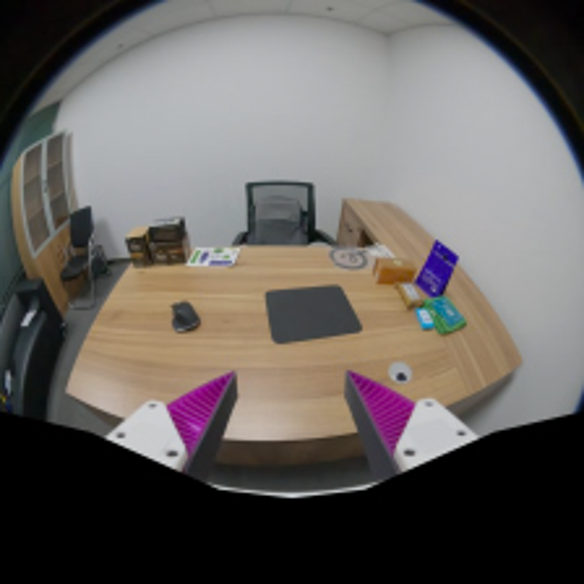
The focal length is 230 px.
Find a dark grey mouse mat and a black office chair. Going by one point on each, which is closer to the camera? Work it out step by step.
Dark grey mouse mat: pixel (311, 316), depth ≈ 65.2 cm
Black office chair: pixel (277, 212), depth ≈ 124.2 cm
Depths: 65.2 < 124.2
Answer: dark grey mouse mat
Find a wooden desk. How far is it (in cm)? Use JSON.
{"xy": [157, 353], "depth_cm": 50.8}
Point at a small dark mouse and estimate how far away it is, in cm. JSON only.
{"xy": [189, 316], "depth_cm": 57.8}
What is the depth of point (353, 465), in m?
0.873
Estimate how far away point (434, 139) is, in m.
0.991
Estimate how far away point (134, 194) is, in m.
1.651
